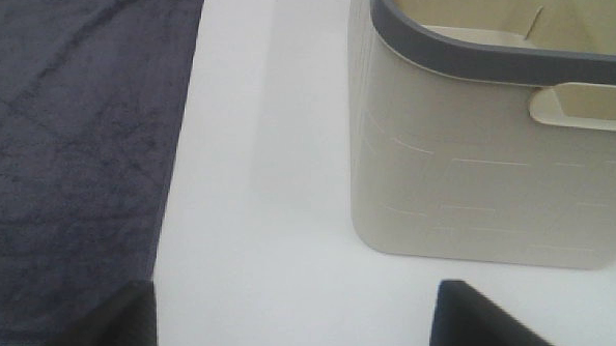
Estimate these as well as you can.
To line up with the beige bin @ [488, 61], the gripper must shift right.
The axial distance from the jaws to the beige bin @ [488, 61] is 0.15 meters.
